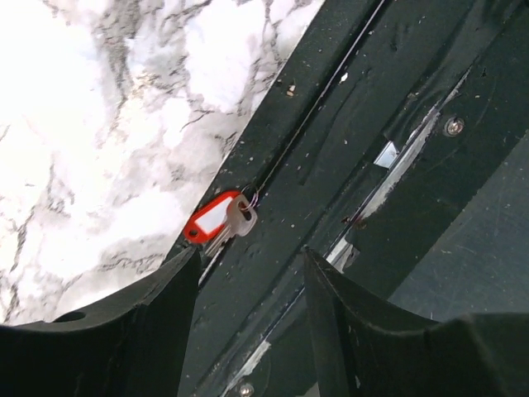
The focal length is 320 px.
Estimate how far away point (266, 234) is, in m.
0.211
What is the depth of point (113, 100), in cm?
16.7
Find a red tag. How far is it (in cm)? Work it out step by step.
Position in the image: (204, 225)
Edge pixels: (189, 240), (238, 191)
Size in the image = √((238 − 189)² + (240 − 191)²) = 69 px
Physical size ≈ 4.6 cm
Distance from the camera = focal length × physical size / size in the image = 320 × 4.6 / 69 = 21.3 cm
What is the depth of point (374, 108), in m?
0.187
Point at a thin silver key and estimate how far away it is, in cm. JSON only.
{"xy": [241, 217], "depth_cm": 20.3}
